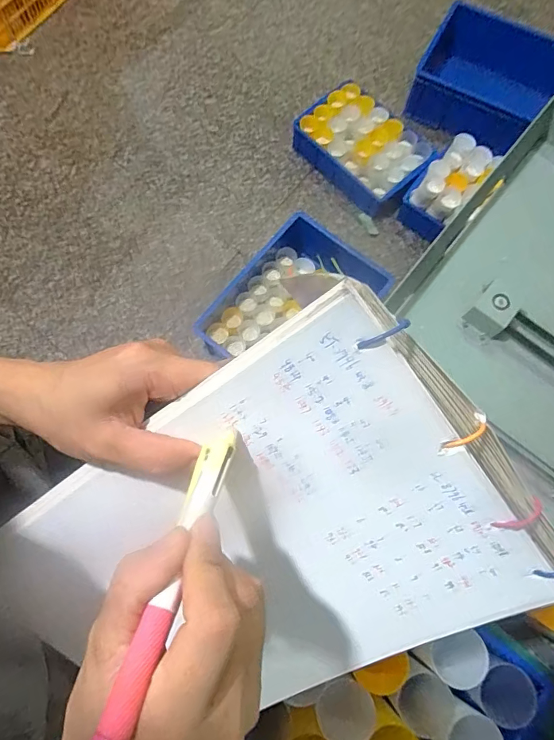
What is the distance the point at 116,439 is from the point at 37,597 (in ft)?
0.458

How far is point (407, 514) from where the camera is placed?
0.778ft

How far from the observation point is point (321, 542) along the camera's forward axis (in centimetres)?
25.1

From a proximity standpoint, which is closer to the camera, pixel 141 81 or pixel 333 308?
pixel 333 308

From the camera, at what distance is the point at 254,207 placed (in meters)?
1.439

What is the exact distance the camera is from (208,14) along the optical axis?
5.306 feet

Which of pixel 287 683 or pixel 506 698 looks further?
pixel 506 698

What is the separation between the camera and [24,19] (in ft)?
5.084

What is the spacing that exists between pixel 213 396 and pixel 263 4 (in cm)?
195.0

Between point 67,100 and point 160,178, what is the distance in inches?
17.36

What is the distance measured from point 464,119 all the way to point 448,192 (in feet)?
0.679

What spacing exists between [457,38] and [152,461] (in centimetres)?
154.4

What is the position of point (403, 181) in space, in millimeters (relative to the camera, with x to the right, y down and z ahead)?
(370, -550, 1348)

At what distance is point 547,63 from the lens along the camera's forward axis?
1406 mm

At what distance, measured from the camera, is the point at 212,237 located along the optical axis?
1392mm

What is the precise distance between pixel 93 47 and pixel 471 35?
1.213 metres

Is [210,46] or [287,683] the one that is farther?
[210,46]

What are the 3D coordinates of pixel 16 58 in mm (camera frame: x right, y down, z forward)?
(-906, -1076, 1560)

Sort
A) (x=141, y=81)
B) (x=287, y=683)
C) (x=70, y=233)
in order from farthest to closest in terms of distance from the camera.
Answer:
(x=141, y=81) > (x=70, y=233) > (x=287, y=683)

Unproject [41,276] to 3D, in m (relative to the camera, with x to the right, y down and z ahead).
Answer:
(-0.720, -0.282, 1.352)

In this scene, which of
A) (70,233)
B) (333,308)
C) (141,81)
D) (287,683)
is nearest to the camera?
(333,308)

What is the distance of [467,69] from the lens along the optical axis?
132.7 cm

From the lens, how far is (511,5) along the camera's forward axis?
62.13 inches
